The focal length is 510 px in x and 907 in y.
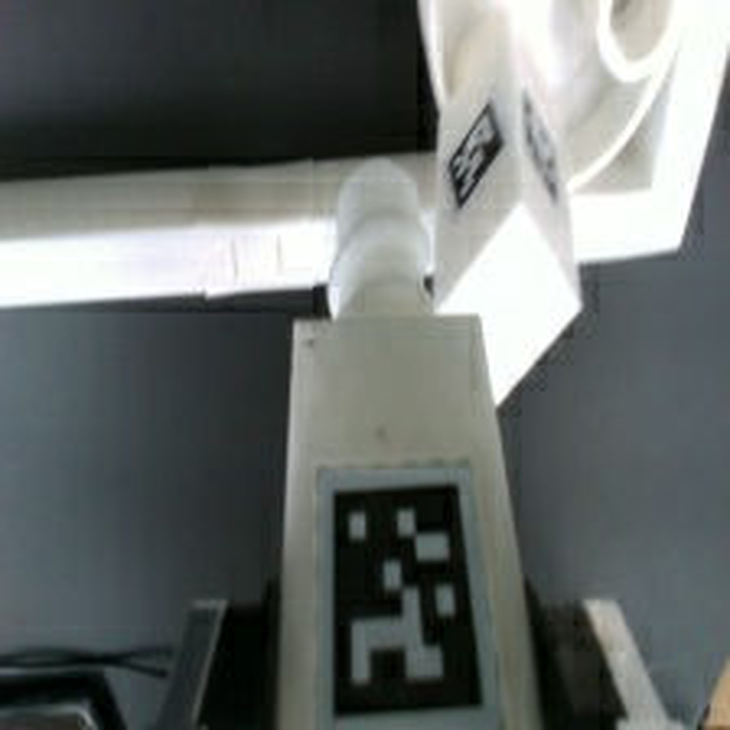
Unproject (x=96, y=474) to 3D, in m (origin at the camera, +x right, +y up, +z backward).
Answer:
(-0.171, -0.040, -0.322)

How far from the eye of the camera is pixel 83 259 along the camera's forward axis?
0.761ft

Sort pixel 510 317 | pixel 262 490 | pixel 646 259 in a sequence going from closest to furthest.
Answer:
pixel 510 317
pixel 646 259
pixel 262 490

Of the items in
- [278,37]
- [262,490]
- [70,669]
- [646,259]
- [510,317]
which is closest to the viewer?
[510,317]

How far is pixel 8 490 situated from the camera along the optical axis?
0.325 meters

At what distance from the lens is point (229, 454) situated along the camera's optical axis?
1.053 feet

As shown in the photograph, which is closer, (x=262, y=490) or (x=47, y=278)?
(x=47, y=278)

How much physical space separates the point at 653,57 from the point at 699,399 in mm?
163

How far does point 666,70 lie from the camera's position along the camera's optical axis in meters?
0.208

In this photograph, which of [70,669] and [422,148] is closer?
[422,148]

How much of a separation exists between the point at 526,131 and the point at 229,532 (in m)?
0.252

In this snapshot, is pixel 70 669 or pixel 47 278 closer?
pixel 47 278

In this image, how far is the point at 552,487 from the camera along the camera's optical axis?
1.126 ft

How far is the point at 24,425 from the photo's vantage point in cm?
30.5

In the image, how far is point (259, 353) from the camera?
0.959 feet

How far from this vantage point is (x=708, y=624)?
412mm

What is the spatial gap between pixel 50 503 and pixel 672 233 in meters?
0.366

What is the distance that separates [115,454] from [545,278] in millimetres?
264

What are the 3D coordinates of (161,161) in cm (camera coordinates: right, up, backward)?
(-10.0, 5.3, -24.7)

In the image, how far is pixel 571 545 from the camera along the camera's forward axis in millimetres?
367

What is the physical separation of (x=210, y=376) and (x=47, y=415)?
0.098 meters

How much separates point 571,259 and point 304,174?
12.5cm

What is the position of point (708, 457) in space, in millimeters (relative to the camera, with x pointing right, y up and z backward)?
(222, -36, -338)
